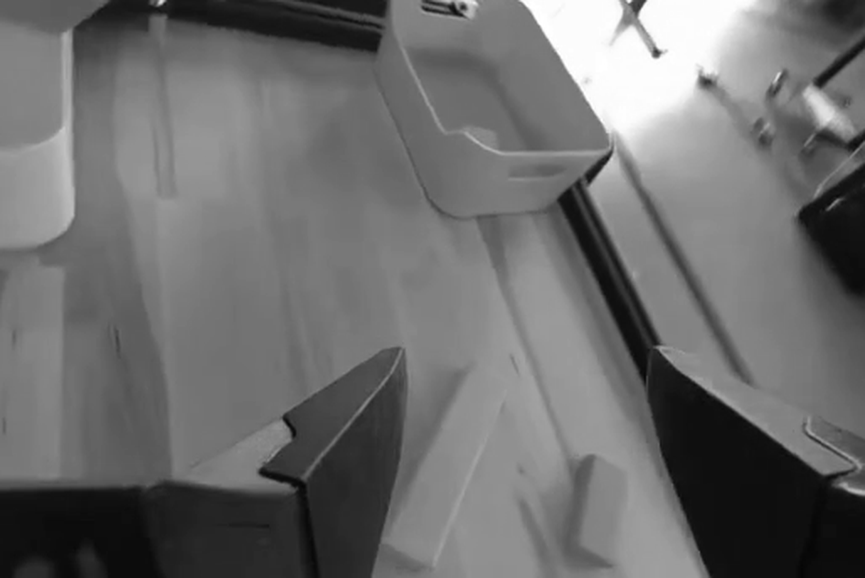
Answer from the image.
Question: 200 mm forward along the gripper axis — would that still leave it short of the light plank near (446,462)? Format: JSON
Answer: {"value": false}

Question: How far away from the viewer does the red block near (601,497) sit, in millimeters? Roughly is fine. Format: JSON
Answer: {"value_mm": 339}

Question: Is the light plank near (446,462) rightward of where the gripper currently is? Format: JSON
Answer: {"value": false}

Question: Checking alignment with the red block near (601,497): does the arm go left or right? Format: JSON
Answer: {"value": "right"}

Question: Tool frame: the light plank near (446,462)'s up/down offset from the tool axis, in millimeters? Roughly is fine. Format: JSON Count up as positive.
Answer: {"up_mm": -153}

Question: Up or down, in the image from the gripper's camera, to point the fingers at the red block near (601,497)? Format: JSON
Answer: {"value": "down"}

